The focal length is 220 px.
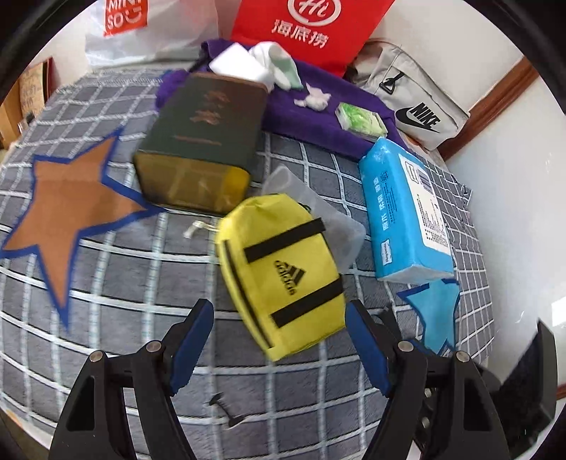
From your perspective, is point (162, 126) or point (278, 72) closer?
point (162, 126)

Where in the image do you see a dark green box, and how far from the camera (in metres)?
(201, 141), 0.114 metres

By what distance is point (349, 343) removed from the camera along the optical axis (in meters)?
0.165

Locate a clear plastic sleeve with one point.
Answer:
(328, 219)

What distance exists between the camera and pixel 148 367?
0.186 feet

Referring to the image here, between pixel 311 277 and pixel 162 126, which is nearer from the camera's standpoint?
pixel 162 126

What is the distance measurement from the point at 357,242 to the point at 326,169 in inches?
3.58

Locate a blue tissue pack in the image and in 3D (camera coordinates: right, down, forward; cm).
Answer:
(406, 212), at (11.6, -3.1, 17.3)

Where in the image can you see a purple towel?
(318, 117)

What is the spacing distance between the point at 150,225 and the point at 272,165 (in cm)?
12.7

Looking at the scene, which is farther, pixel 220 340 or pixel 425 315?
pixel 425 315

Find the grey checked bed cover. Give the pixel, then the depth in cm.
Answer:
(123,283), 12.1 cm

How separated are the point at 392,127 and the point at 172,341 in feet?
1.359

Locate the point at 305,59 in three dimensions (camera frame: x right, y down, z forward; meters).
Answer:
(0.047, -0.337, 0.284)

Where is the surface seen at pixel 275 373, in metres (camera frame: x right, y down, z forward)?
(-0.003, 0.092, 0.138)

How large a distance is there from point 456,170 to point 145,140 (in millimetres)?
832

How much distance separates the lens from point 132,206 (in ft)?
0.469

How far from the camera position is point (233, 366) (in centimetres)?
13.0

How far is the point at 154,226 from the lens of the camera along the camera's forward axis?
0.478ft

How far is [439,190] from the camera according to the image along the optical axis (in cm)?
36.3

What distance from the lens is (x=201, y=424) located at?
10.4cm

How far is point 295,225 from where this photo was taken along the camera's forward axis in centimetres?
15.6

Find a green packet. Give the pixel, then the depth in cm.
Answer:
(360, 118), 26.5 cm
